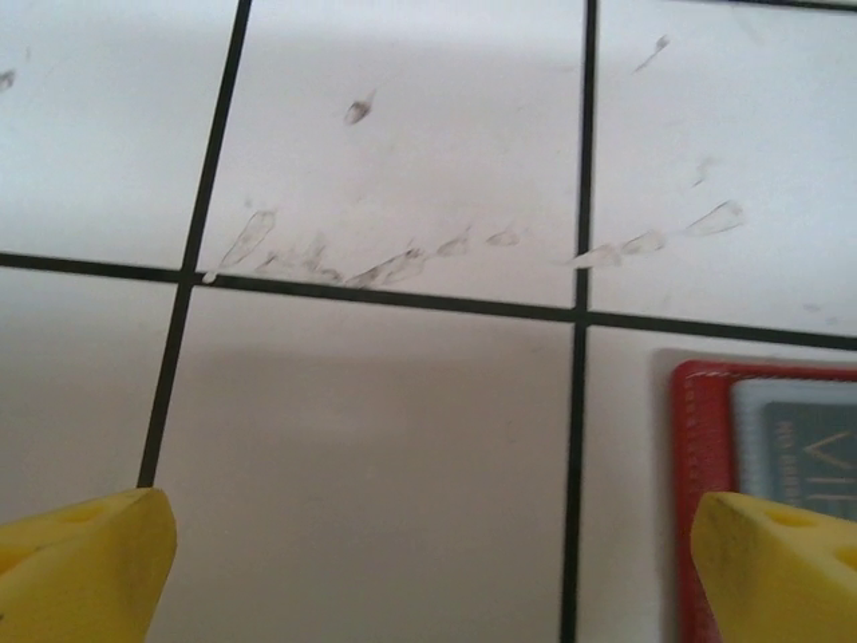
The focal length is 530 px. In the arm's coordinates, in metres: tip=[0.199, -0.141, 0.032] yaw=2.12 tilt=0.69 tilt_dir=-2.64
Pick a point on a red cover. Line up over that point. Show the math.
Red cover: at (703, 468)
Going straight down, the gripper lands at: (428, 501)
Offset right in the image ≈ 0.062 m
Offset up in the image ≈ 0.008 m
Image right, in the arm's axes = (cos(yaw), sin(yaw)) = (cos(2.12), sin(2.12)) = (-0.522, 0.853)
Image up, in the arm's axes = (-sin(yaw), cos(yaw)) = (-0.853, -0.522)
Move = offset right × image right + offset up × image up = 0.062 × (-0.522, 0.853) + 0.008 × (-0.853, -0.522) = (-0.039, 0.049) m
Target = tip + move = (0.199, -0.141) + (-0.039, 0.049) = (0.160, -0.092) m
Distance to move = √((-0.039)² + 0.049²) = 0.063 m
Lined up already (within 0.02 m)? 0.063 ≥ 0.02, so no
